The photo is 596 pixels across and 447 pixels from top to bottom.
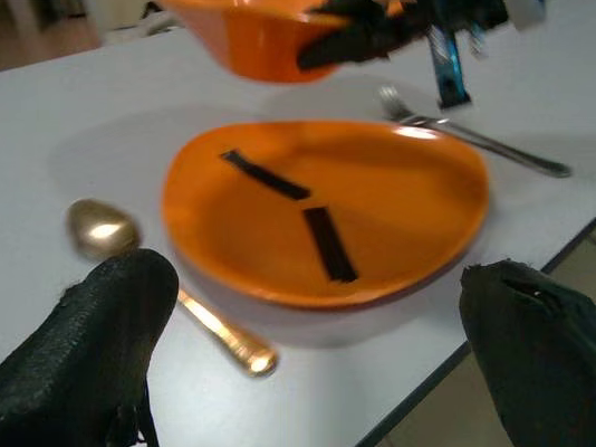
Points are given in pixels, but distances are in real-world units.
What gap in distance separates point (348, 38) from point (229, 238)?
13.7cm

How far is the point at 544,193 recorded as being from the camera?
0.33 metres

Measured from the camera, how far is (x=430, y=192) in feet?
1.06

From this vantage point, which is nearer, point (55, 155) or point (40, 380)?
point (40, 380)

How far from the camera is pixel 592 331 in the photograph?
0.220 feet

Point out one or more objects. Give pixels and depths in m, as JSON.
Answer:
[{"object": "silver fork", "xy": [476, 136], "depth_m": 0.394}]

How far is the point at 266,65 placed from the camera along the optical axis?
29.2cm

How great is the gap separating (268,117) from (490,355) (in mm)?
387

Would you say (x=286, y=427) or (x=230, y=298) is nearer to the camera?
(x=286, y=427)

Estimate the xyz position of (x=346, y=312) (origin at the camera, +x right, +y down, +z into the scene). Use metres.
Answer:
(0.026, 0.048, 0.244)

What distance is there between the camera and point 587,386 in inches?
2.52

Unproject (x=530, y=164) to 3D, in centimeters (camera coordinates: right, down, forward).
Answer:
(18.0, -4.5, 35.6)

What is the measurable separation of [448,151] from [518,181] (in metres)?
0.06

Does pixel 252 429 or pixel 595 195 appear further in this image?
pixel 595 195

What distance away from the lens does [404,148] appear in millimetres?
369

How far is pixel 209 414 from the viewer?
0.661 feet

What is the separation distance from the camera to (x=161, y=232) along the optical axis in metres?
0.31

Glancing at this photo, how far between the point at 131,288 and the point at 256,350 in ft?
0.50
